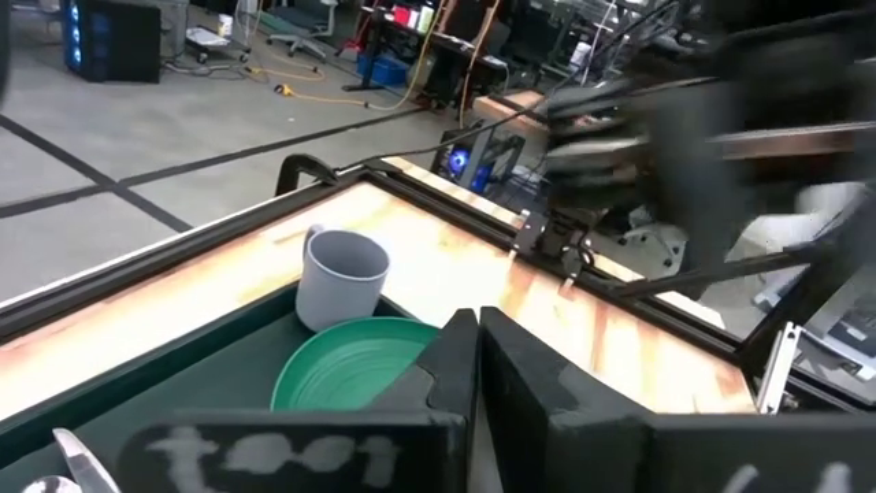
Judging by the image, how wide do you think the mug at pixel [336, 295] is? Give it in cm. roughly 8.3 centimetres
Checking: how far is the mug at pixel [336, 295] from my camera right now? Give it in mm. roughly 448 millimetres
